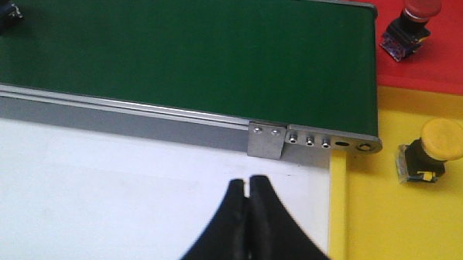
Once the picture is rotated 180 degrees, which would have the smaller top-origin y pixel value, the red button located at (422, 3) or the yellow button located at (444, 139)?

the yellow button

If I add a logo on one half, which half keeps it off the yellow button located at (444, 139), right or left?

left

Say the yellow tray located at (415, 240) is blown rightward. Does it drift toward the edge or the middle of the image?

the edge

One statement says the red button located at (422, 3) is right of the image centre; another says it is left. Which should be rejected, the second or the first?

the second

